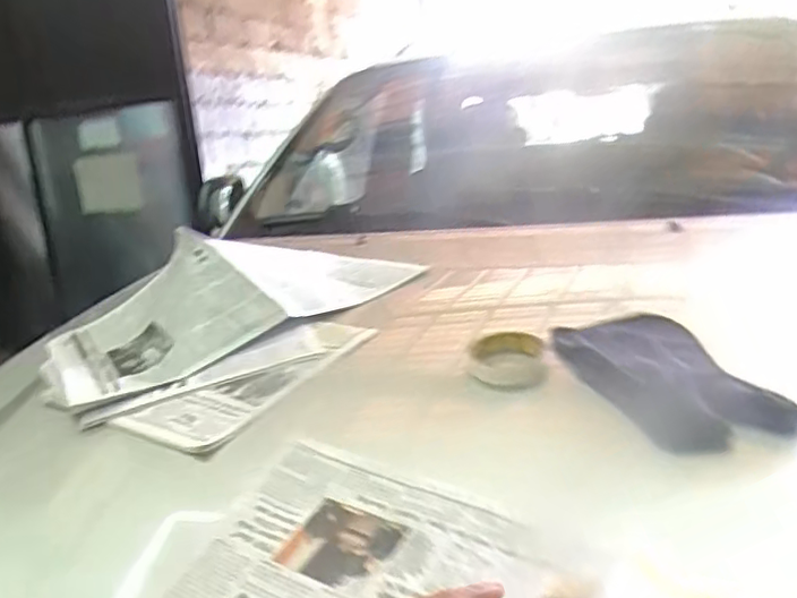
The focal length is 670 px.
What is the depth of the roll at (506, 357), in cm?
71.1
